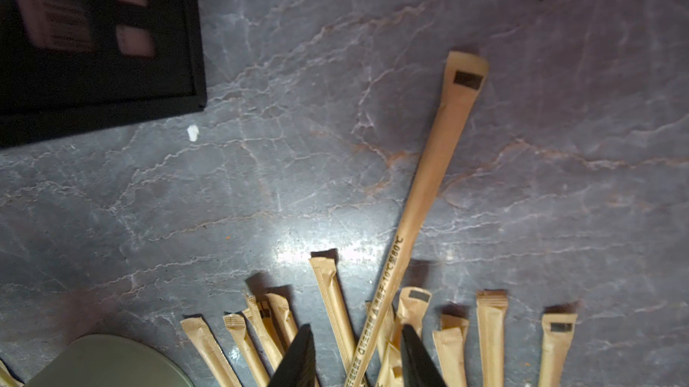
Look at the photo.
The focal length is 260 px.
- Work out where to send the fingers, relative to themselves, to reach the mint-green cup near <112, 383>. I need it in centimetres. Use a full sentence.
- In the tool frame, the mint-green cup near <112, 383> is offset from the fingertips by 15.7 cm to the left, 8.3 cm down and 3.1 cm forward.
